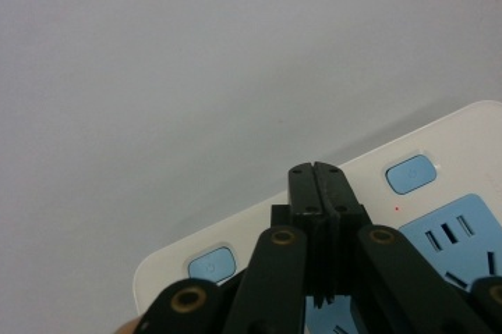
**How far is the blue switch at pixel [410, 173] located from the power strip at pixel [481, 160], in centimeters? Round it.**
about 3 centimeters

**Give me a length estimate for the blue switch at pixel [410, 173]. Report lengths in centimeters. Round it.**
about 2 centimeters

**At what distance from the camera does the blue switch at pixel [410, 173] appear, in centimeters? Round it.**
about 12 centimeters

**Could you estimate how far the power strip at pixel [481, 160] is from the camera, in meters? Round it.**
about 0.12 meters

